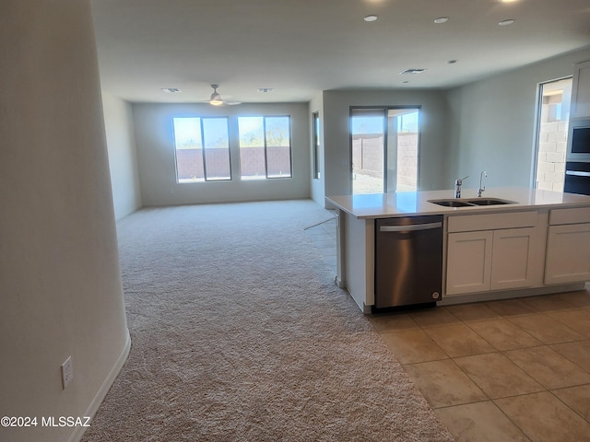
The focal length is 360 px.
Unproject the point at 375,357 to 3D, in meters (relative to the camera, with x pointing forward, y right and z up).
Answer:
(2.40, 0.53, -0.91)

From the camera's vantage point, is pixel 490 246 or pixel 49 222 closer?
pixel 49 222

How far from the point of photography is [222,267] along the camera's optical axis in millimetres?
4344

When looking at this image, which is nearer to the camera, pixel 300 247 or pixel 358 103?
pixel 300 247

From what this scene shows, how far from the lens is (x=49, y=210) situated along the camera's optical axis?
159 cm

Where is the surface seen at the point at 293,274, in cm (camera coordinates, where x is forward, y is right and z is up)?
(403, -2, -60)

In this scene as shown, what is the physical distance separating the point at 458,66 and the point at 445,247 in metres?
4.04

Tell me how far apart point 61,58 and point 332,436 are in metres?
2.26

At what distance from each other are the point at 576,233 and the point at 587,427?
6.58ft

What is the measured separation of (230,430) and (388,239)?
68.3 inches

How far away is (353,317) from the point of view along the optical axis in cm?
300

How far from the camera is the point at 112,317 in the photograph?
2.27m

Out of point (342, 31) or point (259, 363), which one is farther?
point (342, 31)

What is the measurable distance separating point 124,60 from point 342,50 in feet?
9.33

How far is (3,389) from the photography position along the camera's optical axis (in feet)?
4.01

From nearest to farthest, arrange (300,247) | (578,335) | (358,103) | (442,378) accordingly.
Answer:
(442,378), (578,335), (300,247), (358,103)

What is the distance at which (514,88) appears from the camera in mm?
6066

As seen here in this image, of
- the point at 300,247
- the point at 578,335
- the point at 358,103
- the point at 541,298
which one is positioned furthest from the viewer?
the point at 358,103

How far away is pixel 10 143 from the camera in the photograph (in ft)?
4.42

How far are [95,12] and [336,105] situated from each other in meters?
5.42

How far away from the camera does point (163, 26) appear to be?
139 inches

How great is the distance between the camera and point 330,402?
1978 mm

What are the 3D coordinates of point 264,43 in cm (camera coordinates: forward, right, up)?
(420, -36, 205)
